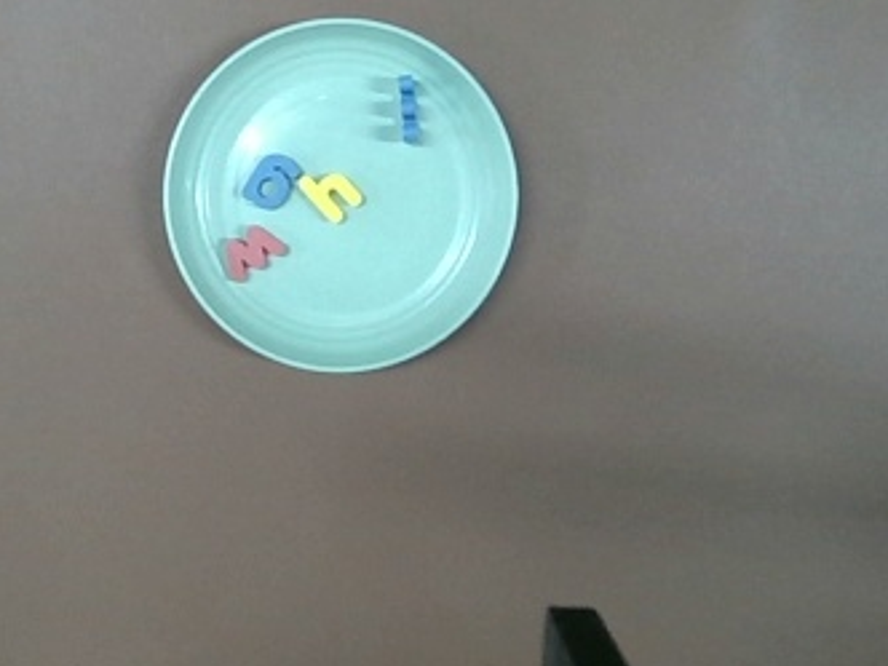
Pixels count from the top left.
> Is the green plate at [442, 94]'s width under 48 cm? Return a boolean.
true
